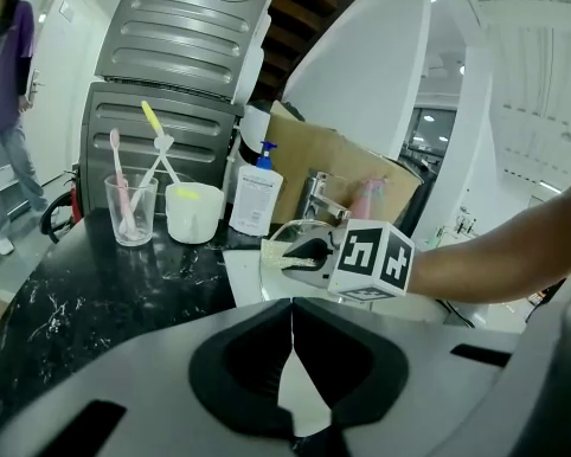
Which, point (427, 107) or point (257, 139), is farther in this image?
point (427, 107)

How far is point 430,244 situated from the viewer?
3.209 feet

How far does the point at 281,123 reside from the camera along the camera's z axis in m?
0.645

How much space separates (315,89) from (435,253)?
1850 mm

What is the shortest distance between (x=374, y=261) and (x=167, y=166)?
361 millimetres

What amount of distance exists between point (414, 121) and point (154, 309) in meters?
6.749

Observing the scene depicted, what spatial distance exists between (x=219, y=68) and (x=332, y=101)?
113.6cm

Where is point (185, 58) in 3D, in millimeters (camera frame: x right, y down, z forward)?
(-312, -514, 367)

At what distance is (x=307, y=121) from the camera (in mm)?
1525

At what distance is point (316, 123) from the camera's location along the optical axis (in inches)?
55.32

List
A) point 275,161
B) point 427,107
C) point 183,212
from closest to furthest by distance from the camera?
1. point 183,212
2. point 275,161
3. point 427,107

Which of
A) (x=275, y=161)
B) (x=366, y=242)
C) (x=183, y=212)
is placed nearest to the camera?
(x=366, y=242)

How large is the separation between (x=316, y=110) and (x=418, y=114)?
17.182 feet

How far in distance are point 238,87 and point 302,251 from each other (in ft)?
1.956

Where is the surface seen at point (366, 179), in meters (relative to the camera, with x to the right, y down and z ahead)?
(0.261, -0.155, 0.530)

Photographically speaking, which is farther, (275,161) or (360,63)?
(360,63)

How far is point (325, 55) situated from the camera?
1.287 m

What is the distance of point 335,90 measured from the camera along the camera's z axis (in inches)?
46.97

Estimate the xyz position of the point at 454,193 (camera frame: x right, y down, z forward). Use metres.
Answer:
(1.401, -0.262, 1.136)

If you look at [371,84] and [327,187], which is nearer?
[327,187]

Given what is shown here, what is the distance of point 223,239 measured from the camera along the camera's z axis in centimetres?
34.8

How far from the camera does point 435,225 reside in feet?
4.206

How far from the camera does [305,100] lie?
1575 mm
